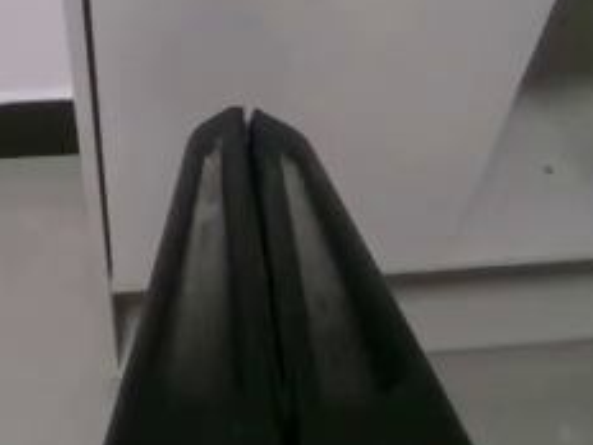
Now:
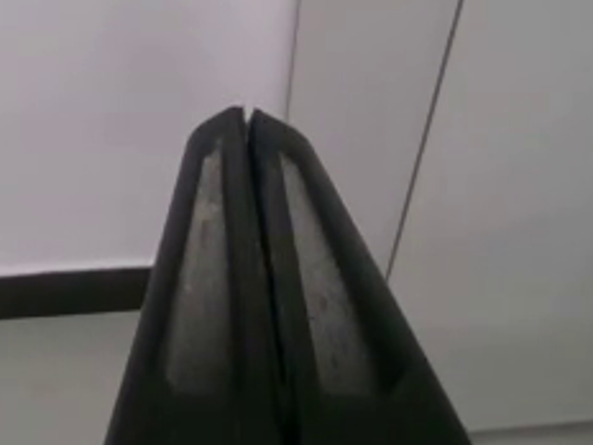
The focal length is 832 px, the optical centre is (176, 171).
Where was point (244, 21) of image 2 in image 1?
out of view
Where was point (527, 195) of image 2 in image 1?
out of view
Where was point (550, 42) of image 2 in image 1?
out of view
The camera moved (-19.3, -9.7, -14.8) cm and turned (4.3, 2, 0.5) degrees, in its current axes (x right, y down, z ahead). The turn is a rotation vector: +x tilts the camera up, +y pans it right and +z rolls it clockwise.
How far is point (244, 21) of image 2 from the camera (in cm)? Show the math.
Same point in image 1: out of view, so can't triangulate
Depth ~ 69.3 cm
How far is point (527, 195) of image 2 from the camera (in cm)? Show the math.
Same point in image 1: out of view, so can't triangulate
Depth ~ 51.3 cm
